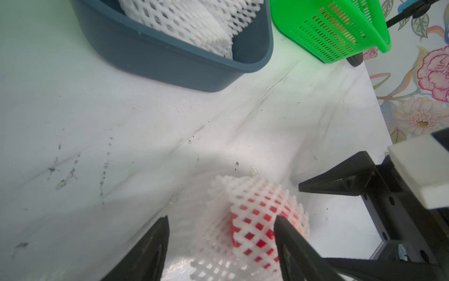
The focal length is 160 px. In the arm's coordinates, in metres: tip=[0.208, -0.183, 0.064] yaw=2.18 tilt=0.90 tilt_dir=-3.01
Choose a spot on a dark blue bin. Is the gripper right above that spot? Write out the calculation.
Dark blue bin: pixel (141, 50)
Spot straight below the gripper: (192, 214)
Offset right in the image ≈ -0.058 m
Offset up in the image ≈ 0.100 m
Image right, in the arm's axes = (cos(yaw), sin(yaw)) = (cos(2.18), sin(2.18)) = (-0.572, 0.820)
Image up, in the arm's axes = (-sin(yaw), cos(yaw)) = (-0.820, -0.572)
Move = offset right × image right + offset up × image up = -0.058 × (-0.572, 0.820) + 0.100 × (-0.820, -0.572) = (-0.049, -0.105) m
New position = tip + move = (0.208, -0.183) + (-0.049, -0.105) = (0.159, -0.288) m
Distance to move = √((-0.049)² + (-0.105)²) = 0.116 m
Lined up (within 0.02 m)? 0.116 ≥ 0.02, so no
